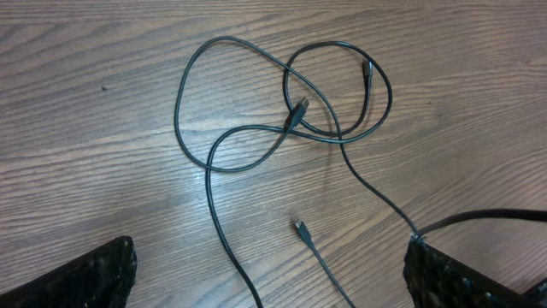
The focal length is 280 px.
1. How far is the spot at pixel [461, 198] from me, looking through this camera?
A: 420mm
B: 665mm
C: 1053mm
A: 420mm
2. Tell which is farther away: the spot at pixel [43, 151] or the spot at pixel [488, 38].
A: the spot at pixel [43, 151]
B: the spot at pixel [488, 38]
B: the spot at pixel [488, 38]
3. Please report the distance between the lens and the spot at pixel [327, 266].
A: 330mm
B: 232mm
C: 163mm
D: 470mm
A: 330mm
4. Depth to the spot at pixel [271, 182], please.
A: 81mm
B: 321mm
C: 203mm
D: 129mm
B: 321mm
5. Straight-line distance, the spot at pixel [461, 198] to the spot at pixel [43, 151]?
A: 287mm
B: 529mm
B: 529mm
6. Give the 3D distance separating the spot at pixel [488, 38] and the spot at pixel [271, 182].
A: 1581mm
B: 728mm
C: 1072mm
D: 494mm
D: 494mm
7. What's the distance to the spot at pixel [175, 149] from the camera position?
A: 291mm
B: 1299mm
C: 2745mm
D: 615mm
A: 291mm
8. Check whether the distance from the camera to the spot at pixel [394, 293] is below 200mm.
A: Yes
B: No
B: No
